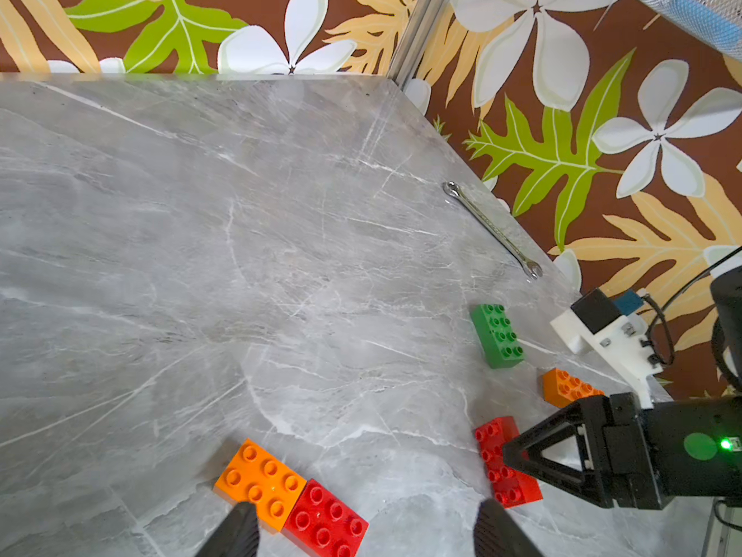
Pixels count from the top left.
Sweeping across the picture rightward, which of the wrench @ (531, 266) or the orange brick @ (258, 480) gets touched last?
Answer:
the wrench
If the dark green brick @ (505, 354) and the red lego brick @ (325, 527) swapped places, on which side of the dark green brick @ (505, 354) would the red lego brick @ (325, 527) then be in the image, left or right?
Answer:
right
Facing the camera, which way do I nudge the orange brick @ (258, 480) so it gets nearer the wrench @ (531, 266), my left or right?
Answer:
left
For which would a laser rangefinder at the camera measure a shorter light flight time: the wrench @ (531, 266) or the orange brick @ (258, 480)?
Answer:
the orange brick
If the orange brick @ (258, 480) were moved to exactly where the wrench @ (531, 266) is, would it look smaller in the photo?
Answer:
yes
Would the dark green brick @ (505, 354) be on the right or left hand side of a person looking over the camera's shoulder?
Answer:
right
